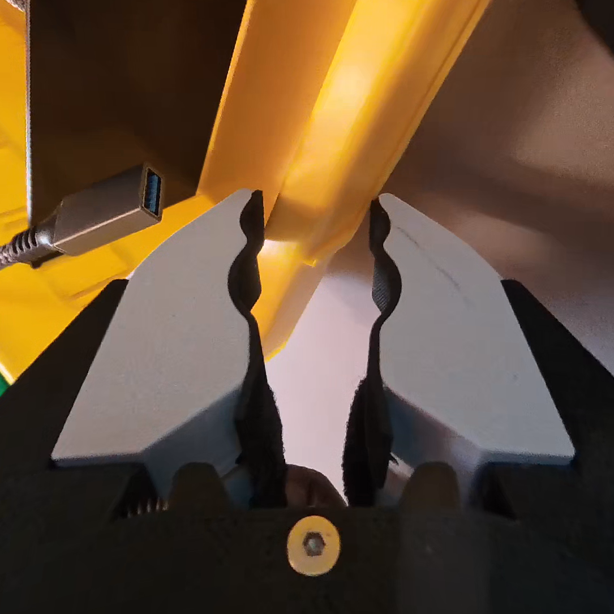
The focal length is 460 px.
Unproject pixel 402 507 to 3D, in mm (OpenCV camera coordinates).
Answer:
(12, 24, 61)

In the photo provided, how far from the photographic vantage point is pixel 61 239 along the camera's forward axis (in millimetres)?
122

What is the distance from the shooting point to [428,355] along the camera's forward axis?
0.078 metres

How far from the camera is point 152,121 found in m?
0.147

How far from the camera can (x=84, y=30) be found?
0.110 m

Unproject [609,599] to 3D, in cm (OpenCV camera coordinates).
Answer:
(3.0, 2.8, 5.0)

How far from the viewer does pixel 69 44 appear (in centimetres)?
11.0

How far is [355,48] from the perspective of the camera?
0.088 meters

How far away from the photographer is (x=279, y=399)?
0.248m

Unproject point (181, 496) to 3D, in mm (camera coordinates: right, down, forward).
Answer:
(-15, 22, 62)

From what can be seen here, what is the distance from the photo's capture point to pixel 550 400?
0.234ft

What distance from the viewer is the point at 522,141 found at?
0.396ft
